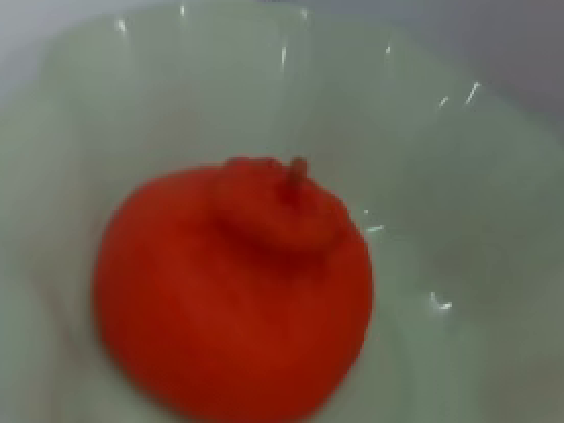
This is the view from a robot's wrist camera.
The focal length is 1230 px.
### Estimate the camera's range to pixel (319,368). [millimetres] Roughly is fine.
around 367 mm

### Estimate the camera's range to pixel (31,84). [millimetres] Roughly is fine.
around 364 mm

### Estimate the camera's range to pixel (137,313). [millimetres] Roughly is fine.
around 355 mm

